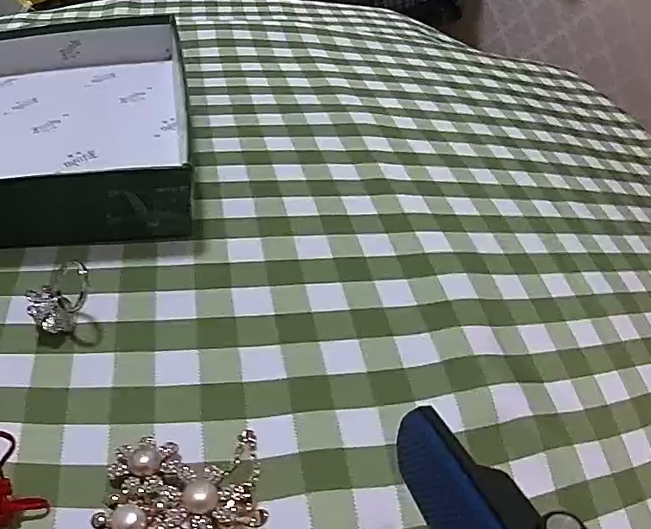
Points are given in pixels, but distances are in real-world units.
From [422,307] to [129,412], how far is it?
131 millimetres

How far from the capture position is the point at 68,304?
18.9cm

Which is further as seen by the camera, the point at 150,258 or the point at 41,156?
the point at 41,156

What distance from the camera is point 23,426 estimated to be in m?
0.147

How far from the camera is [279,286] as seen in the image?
22.3 centimetres

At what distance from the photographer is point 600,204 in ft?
1.166

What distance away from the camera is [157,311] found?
198mm

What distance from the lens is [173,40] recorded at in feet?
1.098

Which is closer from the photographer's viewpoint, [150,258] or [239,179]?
[150,258]

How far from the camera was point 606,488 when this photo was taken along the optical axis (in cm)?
18.0

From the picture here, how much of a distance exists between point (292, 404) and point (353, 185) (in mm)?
147

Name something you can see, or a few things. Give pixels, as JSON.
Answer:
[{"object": "clear ring", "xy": [68, 299]}]

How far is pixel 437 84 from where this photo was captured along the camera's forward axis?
0.454m

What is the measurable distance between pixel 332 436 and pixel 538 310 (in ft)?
0.437

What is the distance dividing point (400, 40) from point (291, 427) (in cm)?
47.7

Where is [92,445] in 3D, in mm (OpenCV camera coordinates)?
(-72, 59, 150)

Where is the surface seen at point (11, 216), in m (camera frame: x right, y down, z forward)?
(-0.127, -0.021, 0.189)
